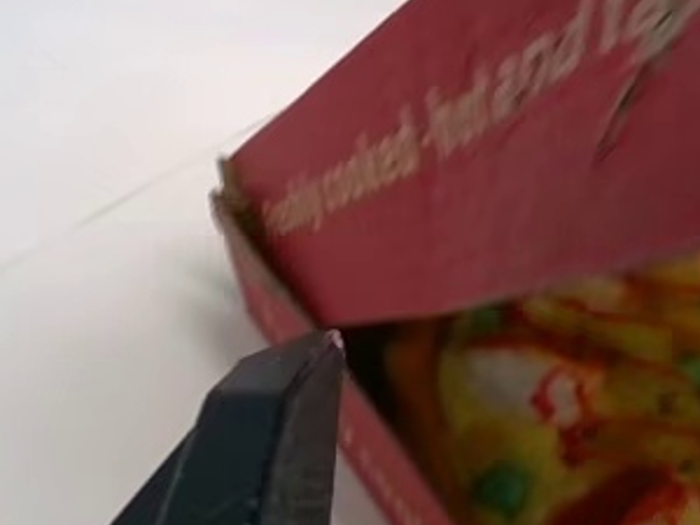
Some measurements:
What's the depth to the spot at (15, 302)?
The spot at (15, 302) is at a depth of 25.8 cm.
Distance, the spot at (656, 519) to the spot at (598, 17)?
Between the spot at (656, 519) and the spot at (598, 17), the distance is 11.2 cm.
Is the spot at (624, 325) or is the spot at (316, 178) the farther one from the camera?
For the spot at (624, 325) versus the spot at (316, 178), the deeper object is the spot at (624, 325).
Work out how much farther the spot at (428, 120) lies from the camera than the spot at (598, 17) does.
The depth of the spot at (428, 120) exceeds that of the spot at (598, 17) by 3.6 cm.
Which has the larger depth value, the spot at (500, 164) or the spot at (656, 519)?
Between the spot at (500, 164) and the spot at (656, 519), the greater distance from the camera belongs to the spot at (656, 519).
